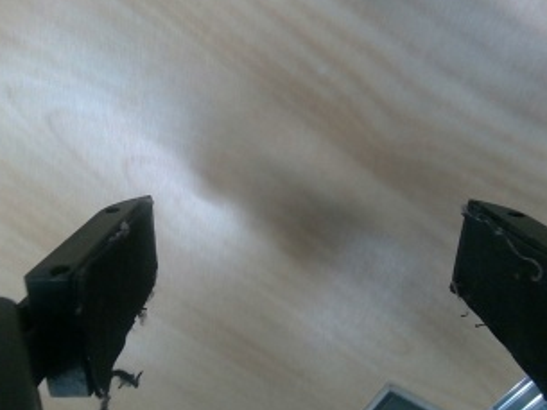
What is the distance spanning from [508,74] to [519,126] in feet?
0.056

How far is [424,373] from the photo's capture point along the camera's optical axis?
0.154 metres

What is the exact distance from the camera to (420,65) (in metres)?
0.121

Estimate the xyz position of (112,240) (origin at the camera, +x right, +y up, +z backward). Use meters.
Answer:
(-0.031, -0.007, -0.075)

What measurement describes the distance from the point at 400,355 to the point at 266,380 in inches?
2.12

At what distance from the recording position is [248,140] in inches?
5.09

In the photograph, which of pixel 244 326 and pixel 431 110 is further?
pixel 244 326

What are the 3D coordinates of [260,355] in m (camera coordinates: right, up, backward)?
(-0.005, -0.059, -0.153)

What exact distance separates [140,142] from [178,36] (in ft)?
0.119

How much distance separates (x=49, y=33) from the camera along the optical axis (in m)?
0.121

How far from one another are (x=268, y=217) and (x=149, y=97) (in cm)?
5.6

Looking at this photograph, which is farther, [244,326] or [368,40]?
[244,326]

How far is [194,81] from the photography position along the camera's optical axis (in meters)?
0.124

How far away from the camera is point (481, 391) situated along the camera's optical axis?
0.155m

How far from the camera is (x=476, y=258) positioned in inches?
3.56

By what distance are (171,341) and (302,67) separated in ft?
0.370

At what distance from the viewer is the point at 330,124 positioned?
0.418 feet

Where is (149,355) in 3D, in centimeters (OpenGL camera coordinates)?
(-4.9, -6.0, -15.5)

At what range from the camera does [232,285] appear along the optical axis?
0.475 ft

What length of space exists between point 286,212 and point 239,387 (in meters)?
0.077

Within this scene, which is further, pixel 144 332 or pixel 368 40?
pixel 144 332
